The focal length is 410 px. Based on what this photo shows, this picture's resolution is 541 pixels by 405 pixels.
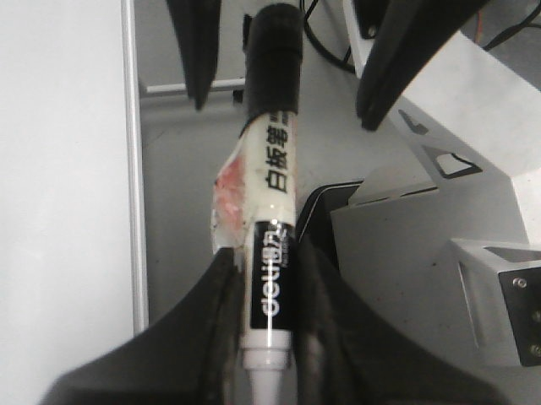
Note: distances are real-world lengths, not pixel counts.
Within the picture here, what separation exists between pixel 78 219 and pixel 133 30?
22.4cm

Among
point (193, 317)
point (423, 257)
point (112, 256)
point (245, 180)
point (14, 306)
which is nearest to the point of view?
point (193, 317)

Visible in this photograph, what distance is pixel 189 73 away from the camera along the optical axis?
133 millimetres

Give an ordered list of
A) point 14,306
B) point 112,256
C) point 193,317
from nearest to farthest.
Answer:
point 193,317
point 14,306
point 112,256

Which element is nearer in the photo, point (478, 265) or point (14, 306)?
point (14, 306)

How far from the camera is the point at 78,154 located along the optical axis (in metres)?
0.380

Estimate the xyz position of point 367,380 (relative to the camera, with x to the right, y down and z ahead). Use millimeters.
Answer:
(14, 29, 61)

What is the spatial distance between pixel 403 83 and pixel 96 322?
0.339 metres

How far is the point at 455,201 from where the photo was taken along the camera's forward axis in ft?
1.774

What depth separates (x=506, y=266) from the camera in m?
0.350

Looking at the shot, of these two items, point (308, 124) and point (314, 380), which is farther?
point (308, 124)

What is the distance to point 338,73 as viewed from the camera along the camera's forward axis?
125.9 cm

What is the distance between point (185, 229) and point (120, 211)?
73.1 cm

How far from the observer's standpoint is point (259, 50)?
5.54 inches

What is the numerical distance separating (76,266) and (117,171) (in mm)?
102

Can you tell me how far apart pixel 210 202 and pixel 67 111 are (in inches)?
30.69

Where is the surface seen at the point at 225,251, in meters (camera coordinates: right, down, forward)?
(-0.013, 0.019, 0.120)

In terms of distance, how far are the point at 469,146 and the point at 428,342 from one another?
31.6cm

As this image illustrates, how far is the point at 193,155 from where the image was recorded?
1183 mm

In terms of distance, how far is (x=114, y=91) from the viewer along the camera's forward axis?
432 millimetres

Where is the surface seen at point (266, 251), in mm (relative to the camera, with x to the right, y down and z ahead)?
(-1, 19, 115)

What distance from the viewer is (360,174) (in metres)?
1.174
